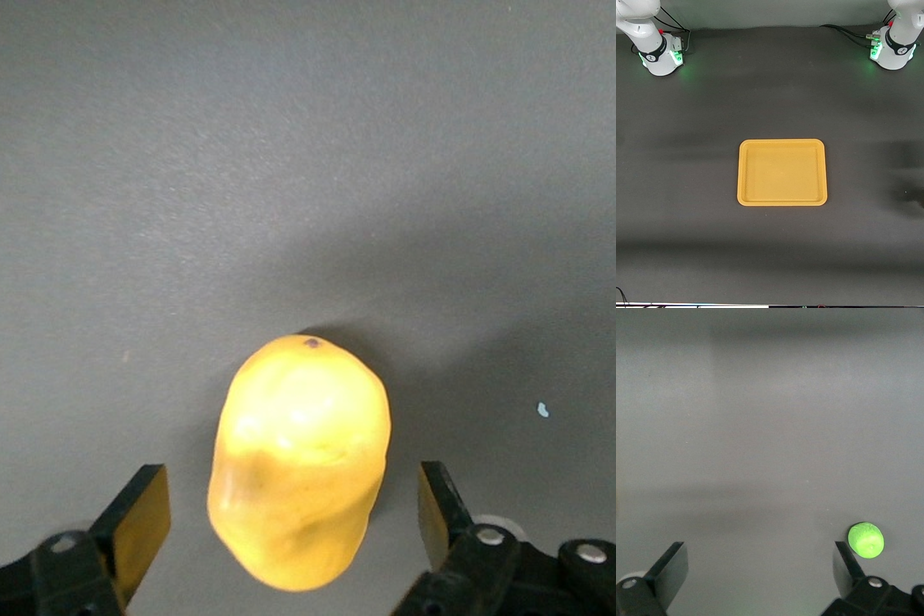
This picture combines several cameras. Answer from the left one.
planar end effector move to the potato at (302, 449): right by 0.1 inches; up by 0.9 inches
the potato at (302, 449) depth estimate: 6.0 inches
